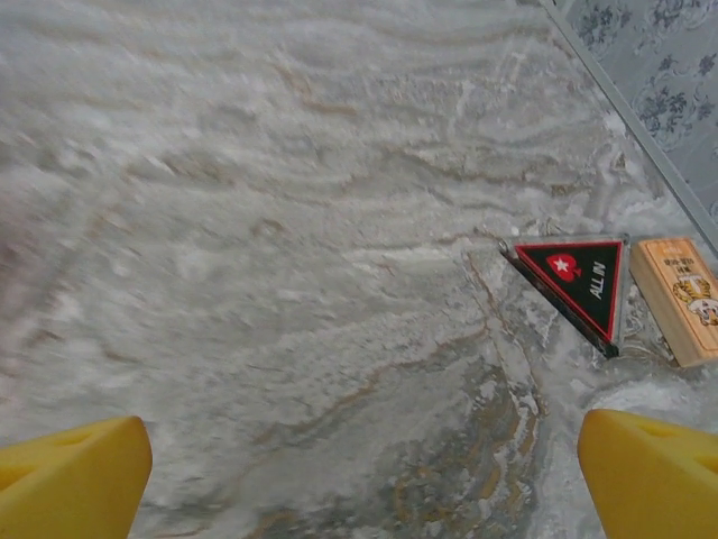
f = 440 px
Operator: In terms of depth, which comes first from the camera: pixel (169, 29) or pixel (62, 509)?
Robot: pixel (62, 509)
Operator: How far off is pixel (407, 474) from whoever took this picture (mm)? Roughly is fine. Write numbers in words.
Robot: one hundred fifty-nine millimetres
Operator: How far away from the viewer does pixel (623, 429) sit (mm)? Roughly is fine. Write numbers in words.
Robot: eighty millimetres
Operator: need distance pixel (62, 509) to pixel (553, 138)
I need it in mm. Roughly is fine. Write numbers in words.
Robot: two hundred eighty-two millimetres
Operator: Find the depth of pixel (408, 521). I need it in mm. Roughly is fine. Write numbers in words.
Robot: one hundred fifty-one millimetres
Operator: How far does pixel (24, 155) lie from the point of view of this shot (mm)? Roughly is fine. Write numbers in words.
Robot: two hundred nine millimetres
